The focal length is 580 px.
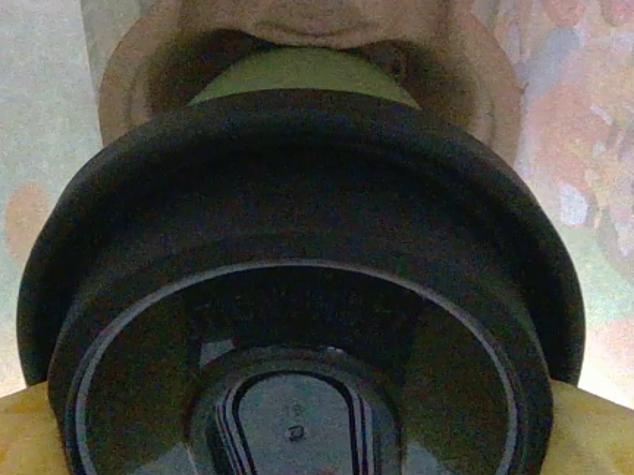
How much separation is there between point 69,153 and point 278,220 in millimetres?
153

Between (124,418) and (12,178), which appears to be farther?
(12,178)

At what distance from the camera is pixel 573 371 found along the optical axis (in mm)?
94

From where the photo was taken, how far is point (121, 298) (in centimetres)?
6.7

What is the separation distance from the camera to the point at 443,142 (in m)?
0.077

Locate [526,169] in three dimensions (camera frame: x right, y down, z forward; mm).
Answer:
(72, -24, 199)

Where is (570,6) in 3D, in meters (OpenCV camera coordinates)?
(0.076, -0.069, 0.170)

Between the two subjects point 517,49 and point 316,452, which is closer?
point 316,452

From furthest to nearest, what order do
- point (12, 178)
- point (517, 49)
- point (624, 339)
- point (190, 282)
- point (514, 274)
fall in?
point (624, 339) → point (12, 178) → point (517, 49) → point (514, 274) → point (190, 282)

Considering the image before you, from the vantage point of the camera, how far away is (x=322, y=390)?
76mm

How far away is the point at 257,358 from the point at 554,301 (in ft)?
0.151

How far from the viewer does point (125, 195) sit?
0.257 feet

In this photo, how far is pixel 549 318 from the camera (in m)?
0.090

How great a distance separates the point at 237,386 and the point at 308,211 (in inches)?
0.99

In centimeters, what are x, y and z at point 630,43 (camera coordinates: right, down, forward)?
(9.7, -6.0, 17.7)

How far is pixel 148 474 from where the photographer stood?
8.1 centimetres

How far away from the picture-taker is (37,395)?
83mm

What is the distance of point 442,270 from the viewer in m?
0.067

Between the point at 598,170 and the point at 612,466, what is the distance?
15.5cm

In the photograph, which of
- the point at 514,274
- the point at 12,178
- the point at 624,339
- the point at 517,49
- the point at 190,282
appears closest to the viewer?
the point at 190,282

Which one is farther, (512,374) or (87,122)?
(87,122)

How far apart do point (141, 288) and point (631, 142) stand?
7.30 inches

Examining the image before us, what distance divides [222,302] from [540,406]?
4.4 cm
